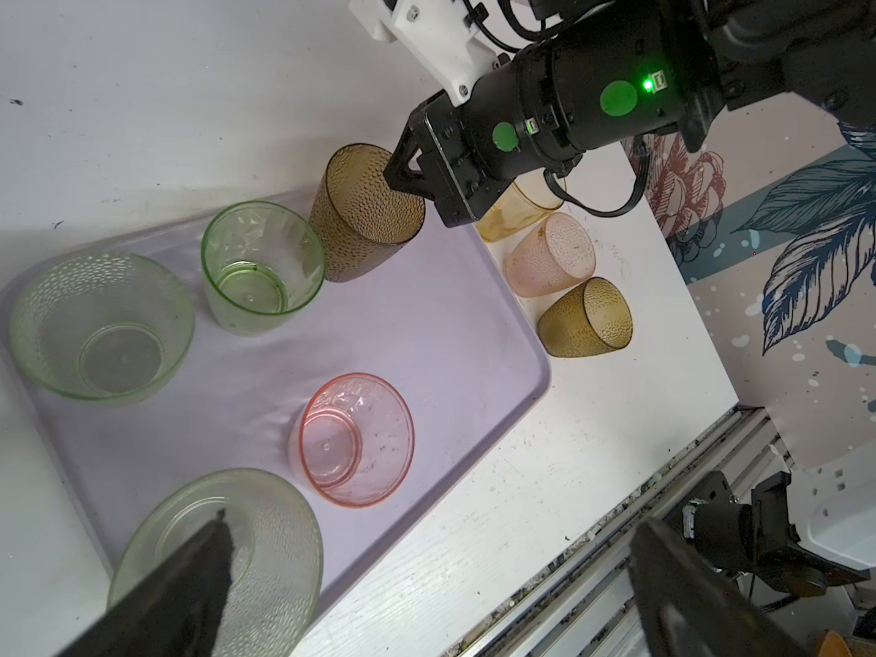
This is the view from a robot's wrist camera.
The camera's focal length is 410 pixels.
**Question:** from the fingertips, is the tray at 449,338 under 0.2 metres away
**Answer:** no

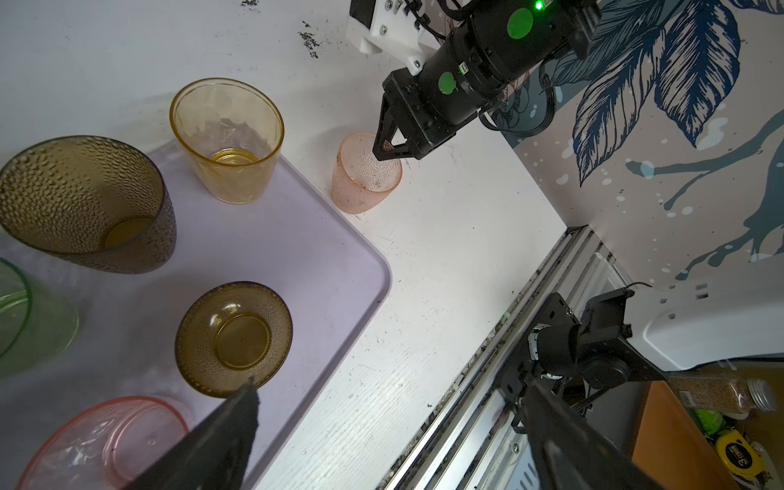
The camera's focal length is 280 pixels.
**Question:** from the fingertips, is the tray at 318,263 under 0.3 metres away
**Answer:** yes

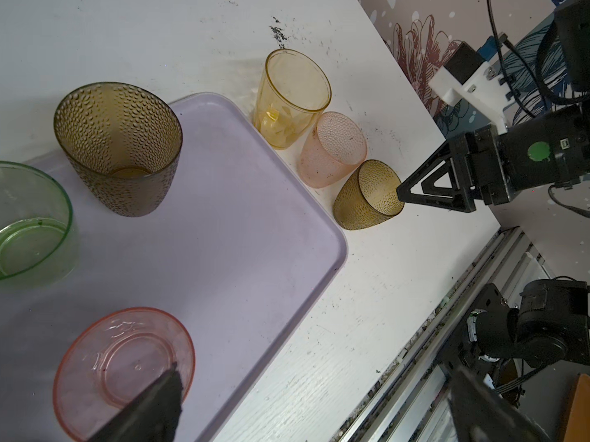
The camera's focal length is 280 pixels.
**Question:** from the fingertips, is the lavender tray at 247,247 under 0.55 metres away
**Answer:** yes

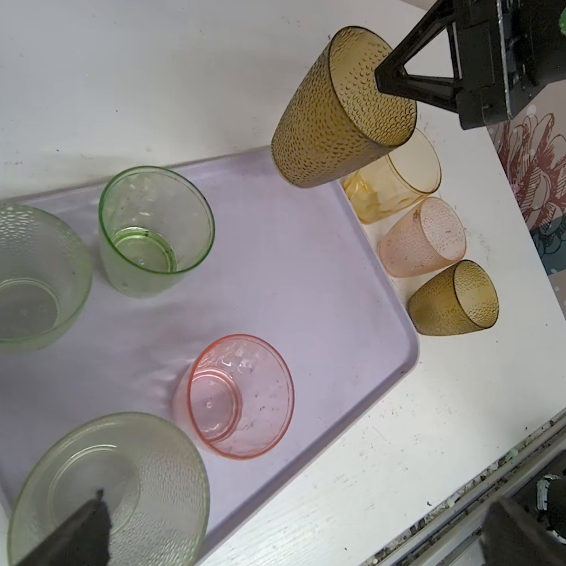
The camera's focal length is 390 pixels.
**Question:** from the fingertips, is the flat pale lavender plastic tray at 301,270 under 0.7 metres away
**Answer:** yes

